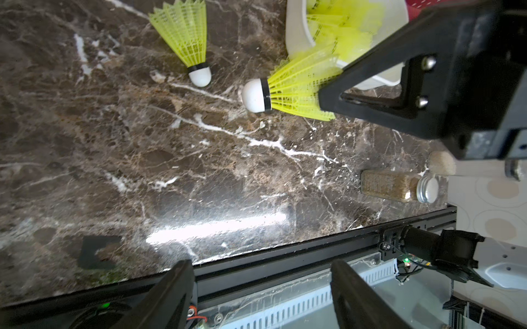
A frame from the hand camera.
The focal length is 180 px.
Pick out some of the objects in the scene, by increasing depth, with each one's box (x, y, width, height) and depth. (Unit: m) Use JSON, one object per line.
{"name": "white plastic container", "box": [285, 0, 124, 90], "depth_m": 0.259}
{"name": "glass spice jar", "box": [361, 170, 78, 33], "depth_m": 0.327}

